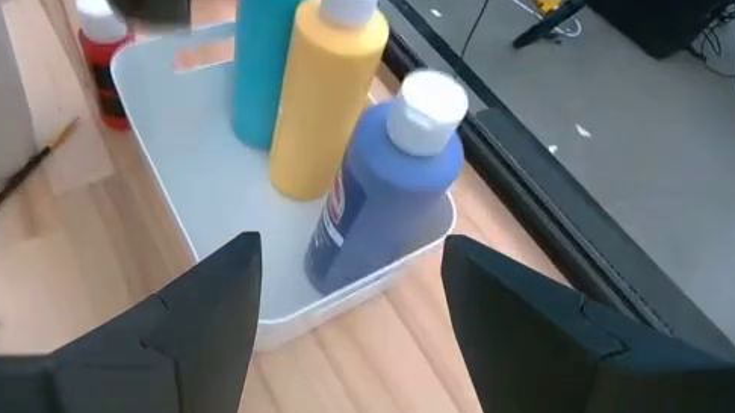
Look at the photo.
1. If the photo is revealed on screen with a downward wipe, which of the yellow bottle at (341, 32) or the blue bottle at (404, 153) shows up first?
The yellow bottle.
2. If a horizontal line swept down the image from its top edge, which would it touch first, the yellow bottle at (341, 32) or the blue bottle at (404, 153)?
The yellow bottle.
